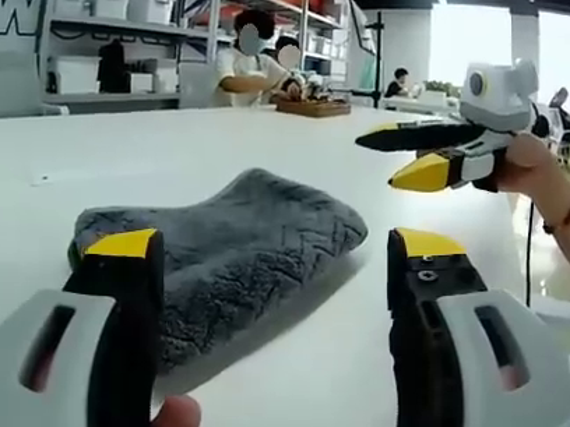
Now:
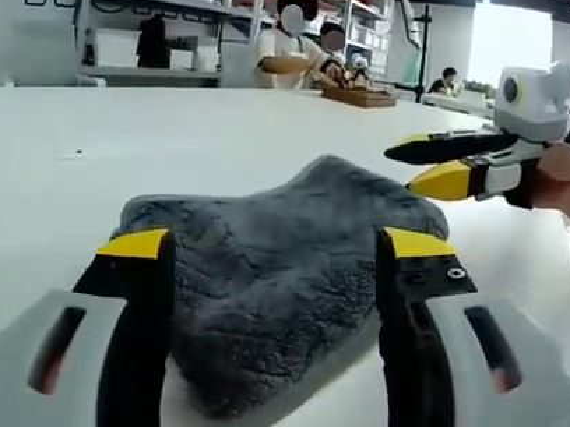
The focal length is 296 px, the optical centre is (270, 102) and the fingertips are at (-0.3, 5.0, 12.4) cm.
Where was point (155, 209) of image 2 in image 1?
[100, 219]
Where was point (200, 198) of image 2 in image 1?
[137, 209]
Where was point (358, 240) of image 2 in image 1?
[268, 239]
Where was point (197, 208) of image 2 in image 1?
[135, 217]
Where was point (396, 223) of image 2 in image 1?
[308, 225]
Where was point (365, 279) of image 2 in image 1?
[260, 269]
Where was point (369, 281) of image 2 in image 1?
[264, 270]
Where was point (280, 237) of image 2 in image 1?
[199, 238]
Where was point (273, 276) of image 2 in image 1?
[188, 269]
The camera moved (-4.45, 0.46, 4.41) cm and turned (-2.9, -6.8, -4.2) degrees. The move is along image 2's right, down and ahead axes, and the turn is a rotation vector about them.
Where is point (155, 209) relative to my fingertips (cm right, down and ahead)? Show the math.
Match in image 1: (100, 219)
Lens distortion: too large to triangulate
Depth by eye: about 18.2 cm
Right of the camera: about -7.9 cm
Down from the camera: about 7.3 cm
From the fingertips = (right, down, depth) - fingertips = (-7.9, 7.3, 18.2) - (-0.3, 5.0, 12.4) = (-7.6, 2.3, 5.8) cm
If I closed now, would that point be between the fingertips? no
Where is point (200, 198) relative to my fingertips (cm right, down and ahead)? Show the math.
Match in image 1: (137, 209)
Lens distortion: too large to triangulate
Depth by eye: about 20.8 cm
Right of the camera: about -5.2 cm
Down from the camera: about 7.2 cm
From the fingertips = (right, down, depth) - fingertips = (-5.2, 7.2, 20.8) - (-0.3, 5.0, 12.4) = (-4.9, 2.2, 8.4) cm
If I closed now, would that point be between the fingertips? no
